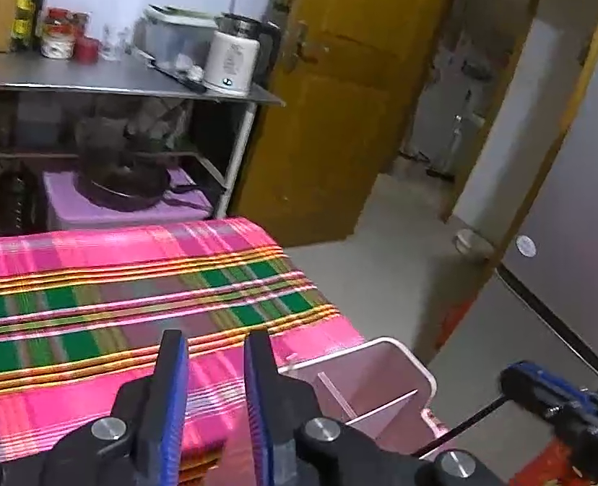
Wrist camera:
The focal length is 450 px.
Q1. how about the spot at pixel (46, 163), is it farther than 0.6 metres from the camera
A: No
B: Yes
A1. B

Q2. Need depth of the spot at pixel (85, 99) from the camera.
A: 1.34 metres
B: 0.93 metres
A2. A

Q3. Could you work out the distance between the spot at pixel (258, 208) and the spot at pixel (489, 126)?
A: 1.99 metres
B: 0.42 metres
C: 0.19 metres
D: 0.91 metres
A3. A

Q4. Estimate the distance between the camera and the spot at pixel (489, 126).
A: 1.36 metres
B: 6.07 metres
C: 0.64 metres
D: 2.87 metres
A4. D

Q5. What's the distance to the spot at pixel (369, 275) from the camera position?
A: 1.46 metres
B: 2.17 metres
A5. B

